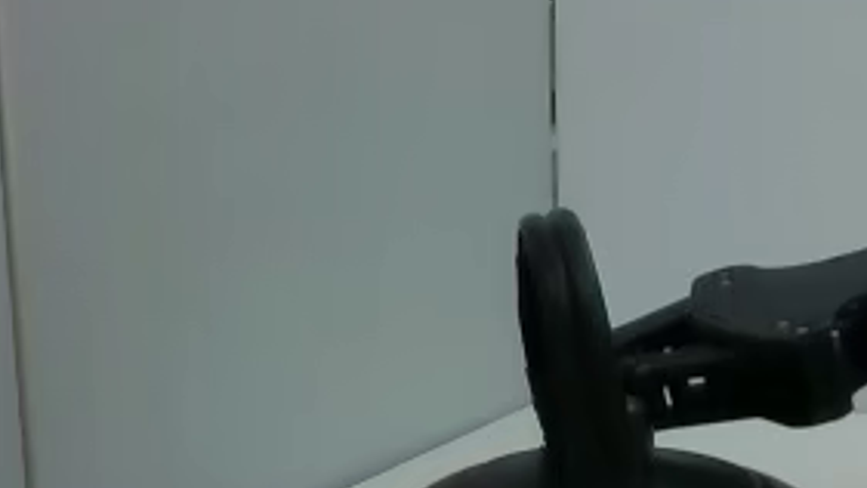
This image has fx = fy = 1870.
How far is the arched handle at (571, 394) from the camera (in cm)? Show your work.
True span: about 1.9 cm
Opposite edges: (535, 400), (620, 386)
Span in pixels = sqrt((620 - 535)^2 + (400 - 386)^2) = 86 px
Depth = focal length * true span / span in pixels = 1870 * 1.9 / 86 = 41.3 cm
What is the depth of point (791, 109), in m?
0.873
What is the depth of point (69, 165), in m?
0.660
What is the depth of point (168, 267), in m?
0.707
